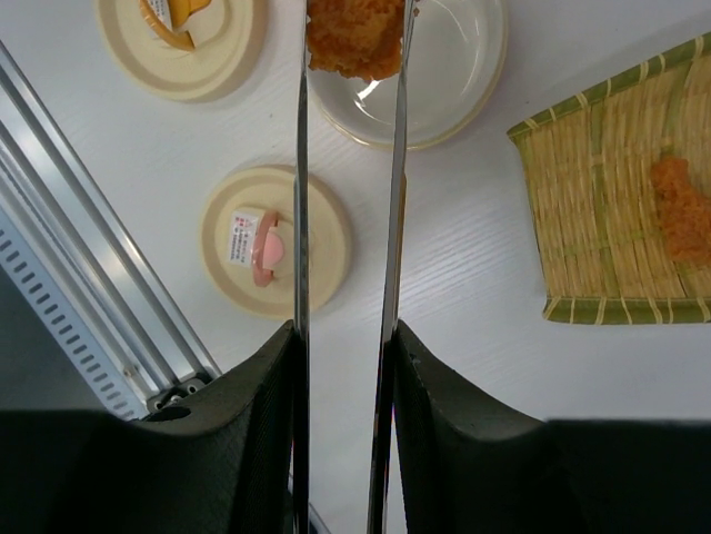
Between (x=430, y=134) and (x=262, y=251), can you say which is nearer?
(x=430, y=134)

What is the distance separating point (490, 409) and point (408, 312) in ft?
0.833

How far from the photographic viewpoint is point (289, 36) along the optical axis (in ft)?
0.947

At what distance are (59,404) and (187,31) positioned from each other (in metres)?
0.361

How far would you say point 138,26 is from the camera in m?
0.293

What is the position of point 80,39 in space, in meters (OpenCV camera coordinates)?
(-0.201, -0.169, 0.315)

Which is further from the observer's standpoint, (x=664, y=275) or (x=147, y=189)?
(x=147, y=189)

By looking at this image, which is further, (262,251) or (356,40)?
(262,251)

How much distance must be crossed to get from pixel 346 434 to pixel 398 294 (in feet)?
0.458

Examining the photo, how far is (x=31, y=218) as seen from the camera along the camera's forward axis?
36.4 cm

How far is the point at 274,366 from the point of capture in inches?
4.00

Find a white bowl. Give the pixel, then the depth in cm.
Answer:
(456, 67), 26.6 cm

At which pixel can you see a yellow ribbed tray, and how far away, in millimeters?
[606, 200], 268 millimeters

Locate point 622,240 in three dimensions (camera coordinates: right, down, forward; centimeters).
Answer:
(16.9, -1.9, 27.3)

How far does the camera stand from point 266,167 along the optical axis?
303 millimetres

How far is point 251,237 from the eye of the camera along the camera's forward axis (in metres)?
0.316

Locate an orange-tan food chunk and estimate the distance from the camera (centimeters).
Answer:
[353, 33], 13.7 centimeters

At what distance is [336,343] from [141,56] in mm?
251

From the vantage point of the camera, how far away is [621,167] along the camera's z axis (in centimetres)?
26.2

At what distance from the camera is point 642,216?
271mm
